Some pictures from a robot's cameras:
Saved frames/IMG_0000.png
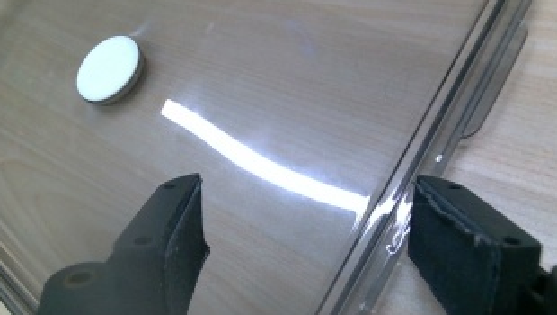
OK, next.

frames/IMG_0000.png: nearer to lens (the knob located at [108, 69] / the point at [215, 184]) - The point at [215, 184]
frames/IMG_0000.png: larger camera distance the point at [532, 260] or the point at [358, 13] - The point at [358, 13]
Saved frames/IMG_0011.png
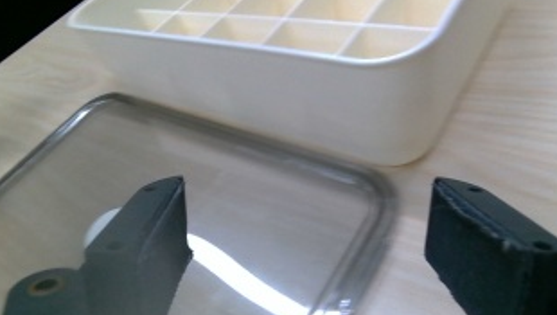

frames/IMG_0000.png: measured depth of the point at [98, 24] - 0.22 m
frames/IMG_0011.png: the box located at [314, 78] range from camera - 0.19 m
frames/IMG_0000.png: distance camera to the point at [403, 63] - 0.14 m
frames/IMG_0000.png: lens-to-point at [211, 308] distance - 0.13 m
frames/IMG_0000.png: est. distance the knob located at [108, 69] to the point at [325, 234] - 0.13 m
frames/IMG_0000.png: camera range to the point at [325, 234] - 0.12 m
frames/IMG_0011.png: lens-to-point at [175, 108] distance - 0.31 m
